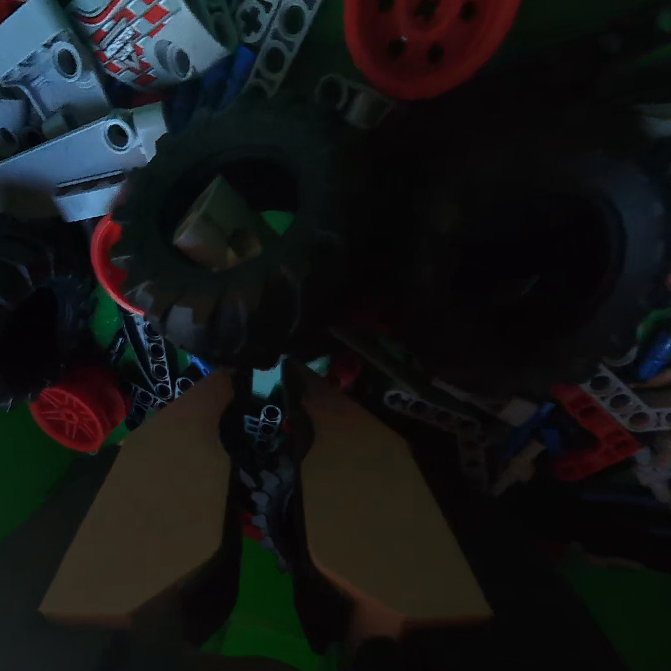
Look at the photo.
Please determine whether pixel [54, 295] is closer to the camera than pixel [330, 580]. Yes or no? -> No.
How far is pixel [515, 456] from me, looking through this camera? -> Pixel [515, 456] sits about 15.3 centimeters away.
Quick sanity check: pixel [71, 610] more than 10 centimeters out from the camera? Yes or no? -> No.
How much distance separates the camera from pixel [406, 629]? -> Roughly 5.9 centimeters.
